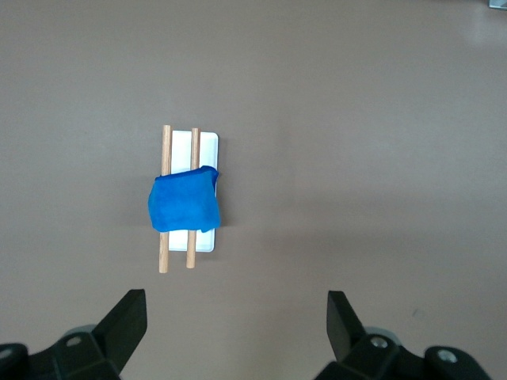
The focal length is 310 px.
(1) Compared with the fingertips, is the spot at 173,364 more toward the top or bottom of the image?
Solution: Bottom.
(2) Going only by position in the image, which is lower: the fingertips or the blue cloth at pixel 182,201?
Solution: The fingertips.
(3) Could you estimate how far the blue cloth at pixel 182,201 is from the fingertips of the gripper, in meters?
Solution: 0.354 m.
